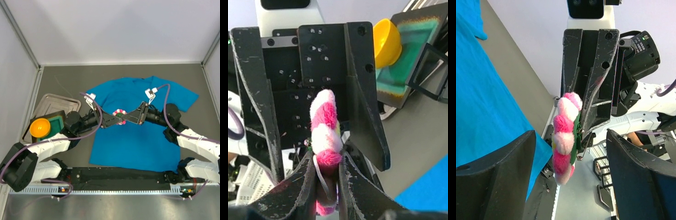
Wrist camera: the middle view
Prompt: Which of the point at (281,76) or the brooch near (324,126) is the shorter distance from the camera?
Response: The brooch near (324,126)

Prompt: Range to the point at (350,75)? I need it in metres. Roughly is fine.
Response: 0.21 m

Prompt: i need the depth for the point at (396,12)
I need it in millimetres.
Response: 721 mm

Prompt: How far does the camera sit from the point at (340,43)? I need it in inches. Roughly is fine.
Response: 9 in

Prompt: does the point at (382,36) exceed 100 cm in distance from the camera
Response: No

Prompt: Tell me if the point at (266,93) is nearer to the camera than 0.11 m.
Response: No

